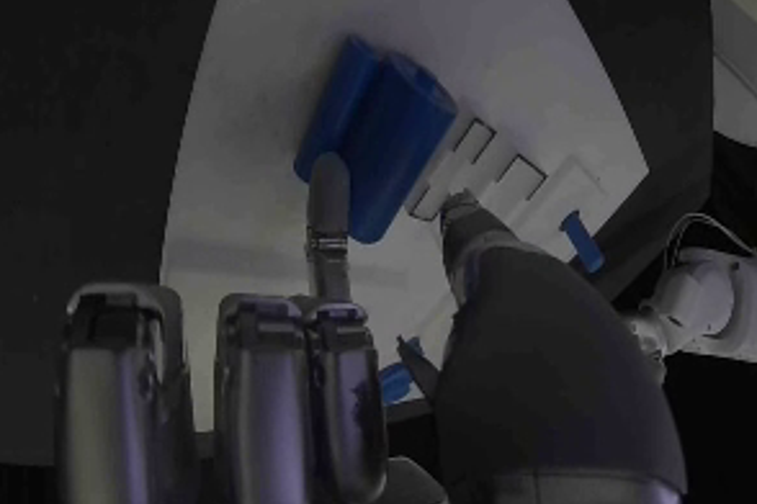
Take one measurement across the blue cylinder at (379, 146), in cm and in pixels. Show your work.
Physical size ≈ 3.1 cm
Endpoints: (348, 130), (421, 169)
Apparent size = √((421 - 348)² + (169 - 130)²) = 83 px
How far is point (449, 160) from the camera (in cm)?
17.0
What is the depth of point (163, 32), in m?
0.093
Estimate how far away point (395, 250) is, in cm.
22.2
